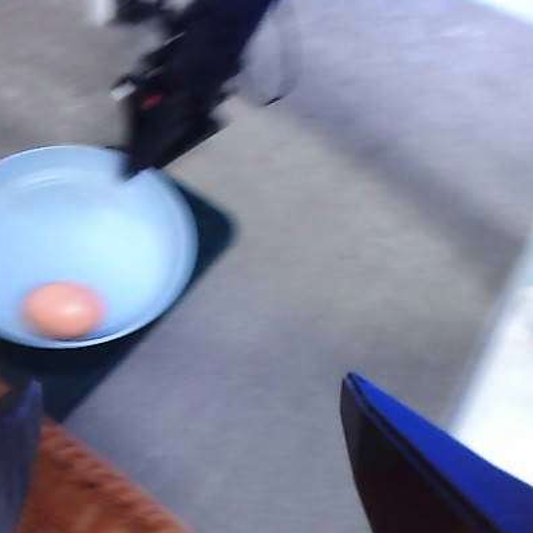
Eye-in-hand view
What would you say the width of the pinkish-brown egg is (mm)? Digits only.

59

